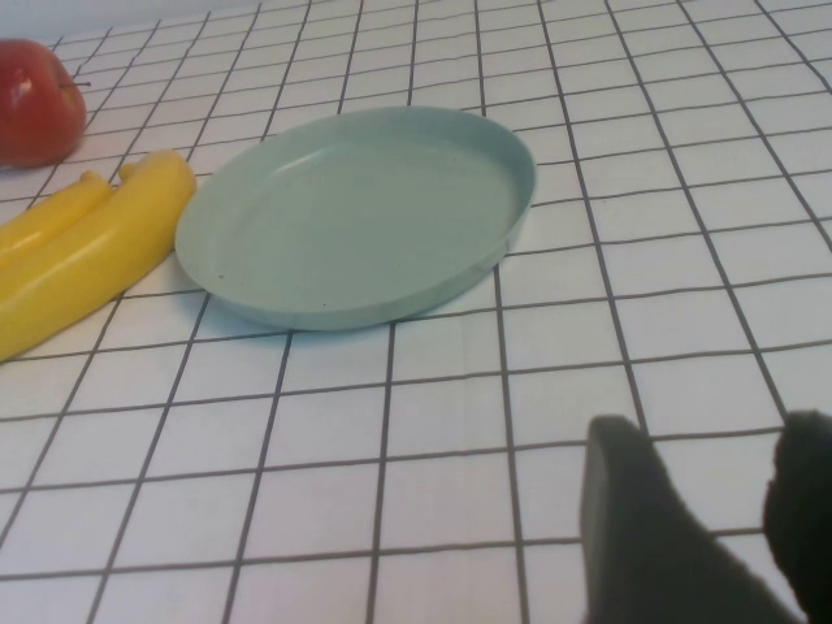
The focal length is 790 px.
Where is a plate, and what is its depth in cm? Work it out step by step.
Pixel: (356, 220)
Endpoints: (182, 263), (534, 175)
Apparent span = sqrt((534 - 182)^2 + (263 - 175)^2) = 363 px
Real span: about 18.9 cm
Depth = focal length * real span / apparent span = 790 * 18.9 / 363 = 41.1 cm
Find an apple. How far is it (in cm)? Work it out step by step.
Pixel: (42, 100)
Endpoints: (42, 46), (42, 164)
Apparent span = 164 - 46 = 118 px
Real span: about 7.9 cm
Depth = focal length * real span / apparent span = 790 * 7.9 / 118 = 52.9 cm
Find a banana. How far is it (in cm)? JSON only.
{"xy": [102, 254], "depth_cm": 40.3}
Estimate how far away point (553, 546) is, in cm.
26.4
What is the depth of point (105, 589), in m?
0.283
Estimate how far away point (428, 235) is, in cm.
41.2
